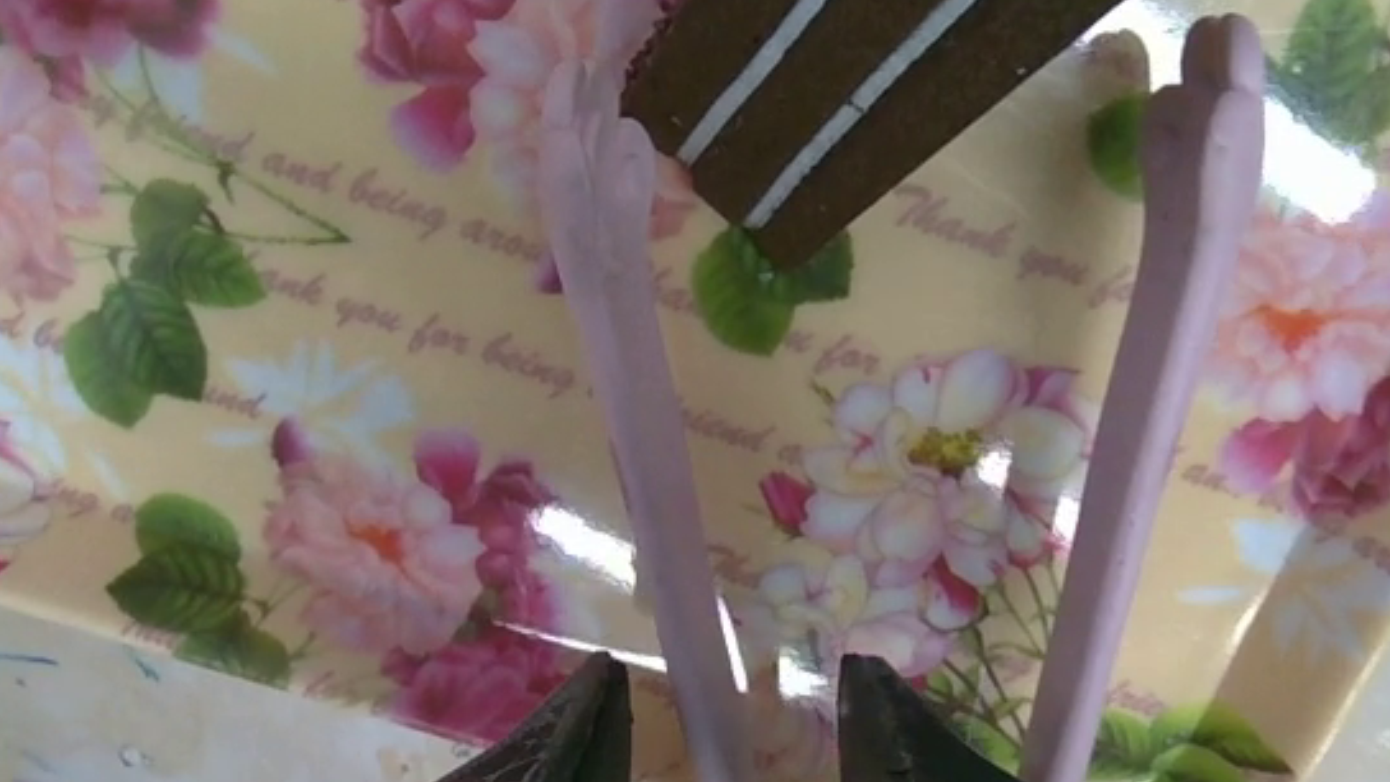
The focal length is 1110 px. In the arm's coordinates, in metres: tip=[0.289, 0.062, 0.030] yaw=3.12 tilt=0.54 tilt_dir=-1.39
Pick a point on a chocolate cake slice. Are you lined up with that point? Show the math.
Chocolate cake slice: pixel (870, 14)
Going straight down, the gripper lands at: (751, 636)
Error right in the image ≈ 0.014 m
Error up in the image ≈ 0.079 m
Image right, in the arm's axes = (cos(yaw), sin(yaw)) = (cos(3.12), sin(3.12)) = (-1.000, 0.022)
Image up, in the arm's axes = (-sin(yaw), cos(yaw)) = (-0.022, -1.000)
Move = error right × image right + error up × image up = 0.014 × (-1.000, 0.022) + 0.079 × (-0.022, -1.000) = (-0.016, -0.079) m
Target = tip + move = (0.289, 0.062) + (-0.016, -0.079) = (0.273, -0.017) m
Length of the move = √((-0.016)² + (-0.079)²) = 0.081 m
Lined up (within 0.02 m)? 0.081 ≥ 0.02, so no
